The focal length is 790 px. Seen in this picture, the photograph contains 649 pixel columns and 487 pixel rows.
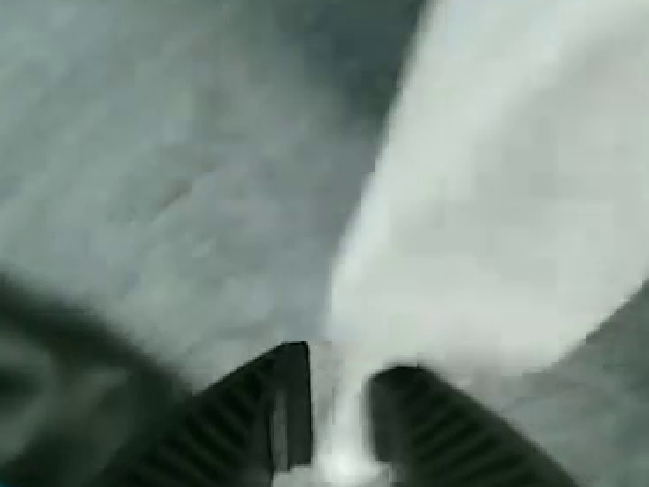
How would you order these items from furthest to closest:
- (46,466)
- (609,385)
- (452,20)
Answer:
(609,385) > (46,466) > (452,20)

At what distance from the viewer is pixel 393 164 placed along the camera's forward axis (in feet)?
0.572

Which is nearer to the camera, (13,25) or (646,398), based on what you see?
(13,25)

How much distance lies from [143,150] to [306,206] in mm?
38

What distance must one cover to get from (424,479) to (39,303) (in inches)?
4.86

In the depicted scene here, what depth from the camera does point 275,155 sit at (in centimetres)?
17.6

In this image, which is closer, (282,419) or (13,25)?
(282,419)

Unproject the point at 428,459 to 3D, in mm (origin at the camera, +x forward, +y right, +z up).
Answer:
(102, 13, -28)

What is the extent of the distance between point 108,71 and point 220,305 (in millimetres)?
60

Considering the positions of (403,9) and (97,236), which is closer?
(403,9)

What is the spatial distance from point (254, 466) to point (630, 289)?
11.8 cm

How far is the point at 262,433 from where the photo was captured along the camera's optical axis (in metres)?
0.112

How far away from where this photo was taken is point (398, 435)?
0.360 feet

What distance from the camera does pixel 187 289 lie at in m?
0.191

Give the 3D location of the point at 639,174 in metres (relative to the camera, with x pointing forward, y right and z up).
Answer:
(0.165, 0.066, 0.014)

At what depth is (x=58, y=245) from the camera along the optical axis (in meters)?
0.186

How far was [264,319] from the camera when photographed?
0.637ft

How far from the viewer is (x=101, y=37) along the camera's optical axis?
0.166 metres

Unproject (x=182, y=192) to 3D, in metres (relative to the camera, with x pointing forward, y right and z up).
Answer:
(0.180, -0.032, 0.012)

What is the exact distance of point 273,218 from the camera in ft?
0.599

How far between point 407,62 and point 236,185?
0.047 metres

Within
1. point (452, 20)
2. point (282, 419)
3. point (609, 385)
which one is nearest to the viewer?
point (282, 419)

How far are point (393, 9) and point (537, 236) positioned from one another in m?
0.057
